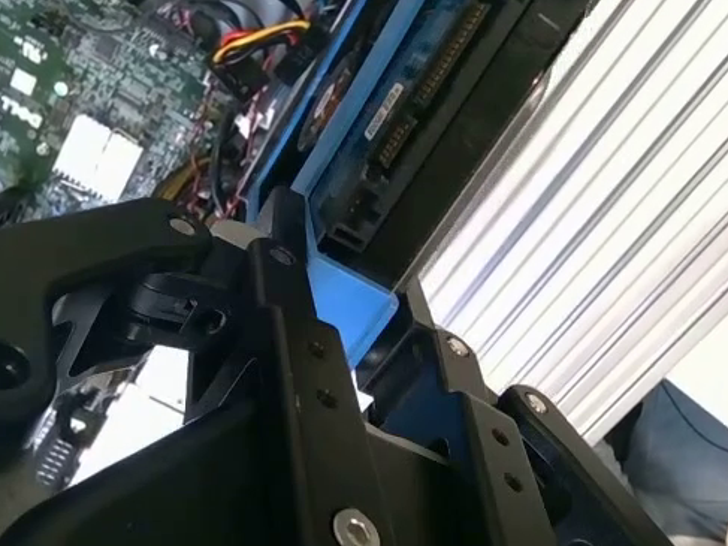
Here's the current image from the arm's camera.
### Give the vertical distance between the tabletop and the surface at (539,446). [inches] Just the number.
12.0

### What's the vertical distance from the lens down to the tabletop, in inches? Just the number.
15.3

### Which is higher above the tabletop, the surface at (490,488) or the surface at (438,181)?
surface at (490,488)

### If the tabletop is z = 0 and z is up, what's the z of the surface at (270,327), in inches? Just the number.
12.2

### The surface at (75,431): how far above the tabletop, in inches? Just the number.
1.3

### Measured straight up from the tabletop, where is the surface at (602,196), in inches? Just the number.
0.0

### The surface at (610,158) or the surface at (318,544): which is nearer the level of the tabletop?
surface at (610,158)

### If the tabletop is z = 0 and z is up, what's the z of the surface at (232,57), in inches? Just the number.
6.3

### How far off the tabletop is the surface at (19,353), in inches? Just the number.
13.0

